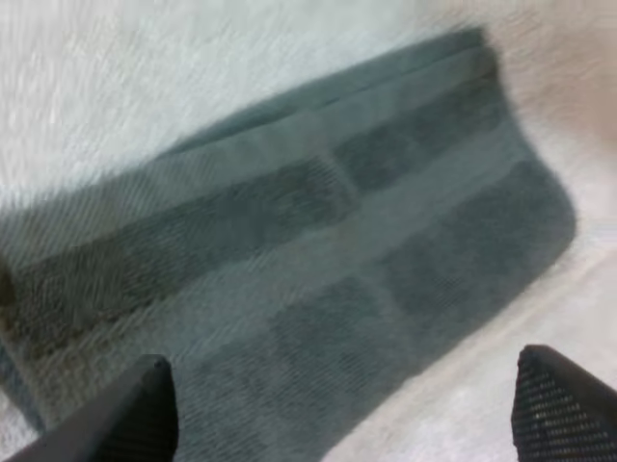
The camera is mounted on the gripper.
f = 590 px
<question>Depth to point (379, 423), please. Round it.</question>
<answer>28 cm</answer>
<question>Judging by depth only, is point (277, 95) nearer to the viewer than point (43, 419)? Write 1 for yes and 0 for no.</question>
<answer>0</answer>
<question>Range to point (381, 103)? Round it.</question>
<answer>30 cm</answer>
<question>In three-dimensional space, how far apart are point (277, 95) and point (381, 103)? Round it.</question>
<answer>6 cm</answer>
